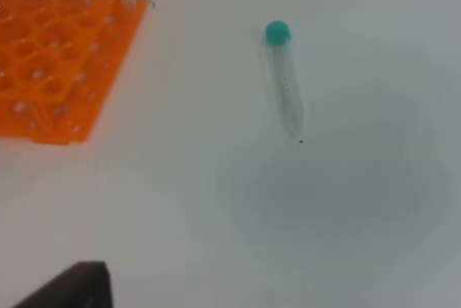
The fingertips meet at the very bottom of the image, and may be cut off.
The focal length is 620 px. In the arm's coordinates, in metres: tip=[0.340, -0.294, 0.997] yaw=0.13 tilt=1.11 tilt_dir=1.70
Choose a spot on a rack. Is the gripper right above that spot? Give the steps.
Rack: at (51, 52)
Spot straight below the gripper: below the image
Gap right in the image ≈ -0.186 m
Gap up in the image ≈ 0.300 m
Image right, in the arm's axes = (cos(yaw), sin(yaw)) = (cos(0.13), sin(0.13)) = (0.992, 0.130)
Image up, in the arm's axes = (-sin(yaw), cos(yaw)) = (-0.130, 0.992)
Move = gap right · image right + gap up · image up = -0.186 · (0.992, 0.130) + 0.300 · (-0.130, 0.992) = (-0.224, 0.273) m
Goal = tip + move = (0.340, -0.294) + (-0.224, 0.273) = (0.116, -0.021) m
Length of the move = √((-0.224)² + 0.273²) = 0.353 m
Lined up (within 0.02 m)? 0.353 ≥ 0.02, so no
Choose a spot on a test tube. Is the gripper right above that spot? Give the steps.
Test tube: at (283, 82)
Spot straight below the gripper: below the image
Gap right in the image ≈ -0.017 m
Gap up in the image ≈ 0.314 m
Image right, in the arm's axes = (cos(yaw), sin(yaw)) = (cos(0.13), sin(0.13)) = (0.992, 0.130)
Image up, in the arm's axes = (-sin(yaw), cos(yaw)) = (-0.130, 0.992)
Move = gap right · image right + gap up · image up = -0.017 · (0.992, 0.130) + 0.314 · (-0.130, 0.992) = (-0.058, 0.309) m
Goal = tip + move = (0.340, -0.294) + (-0.058, 0.309) = (0.282, 0.015) m
Length of the move = √((-0.058)² + 0.309²) = 0.314 m
Lined up (within 0.02 m)? 0.314 ≥ 0.02, so no
